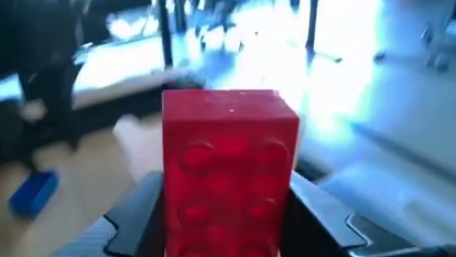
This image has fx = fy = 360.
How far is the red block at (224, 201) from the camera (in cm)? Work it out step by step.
Actual span ≈ 3.0 cm
Edge pixels: (163, 201), (285, 201)
Apparent span = 285 - 163 = 122 px
Distance = focal length * actual span / apparent span = 360 * 3.0 / 122 = 8.9 cm
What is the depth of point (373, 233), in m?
0.07
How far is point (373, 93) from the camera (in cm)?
249.4
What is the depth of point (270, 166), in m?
0.08
